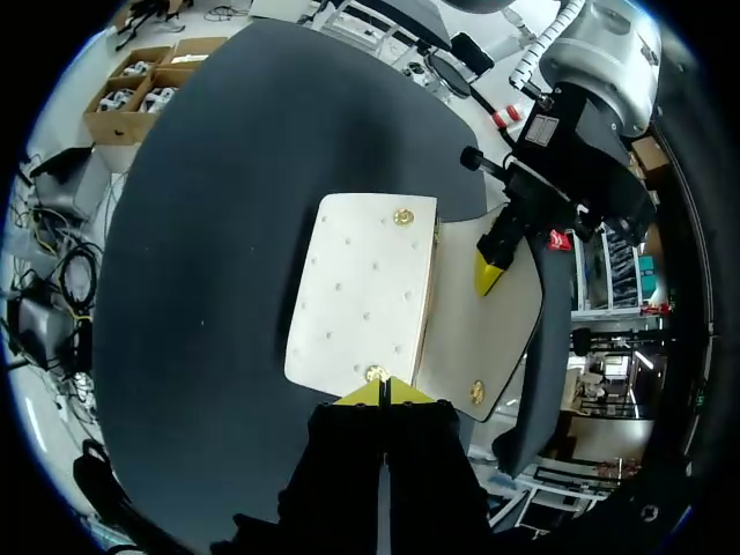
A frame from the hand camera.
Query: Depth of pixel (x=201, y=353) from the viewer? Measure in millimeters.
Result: Estimated at 204 millimeters.
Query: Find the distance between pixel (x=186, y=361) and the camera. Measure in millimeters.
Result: It's about 192 millimeters away.
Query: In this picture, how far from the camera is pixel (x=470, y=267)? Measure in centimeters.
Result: That's 22.6 centimeters.
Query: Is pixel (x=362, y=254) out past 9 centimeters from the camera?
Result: yes
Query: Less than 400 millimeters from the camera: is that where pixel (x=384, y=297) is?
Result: yes
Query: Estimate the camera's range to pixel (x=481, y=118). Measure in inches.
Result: Roughly 97.2 inches from the viewpoint.
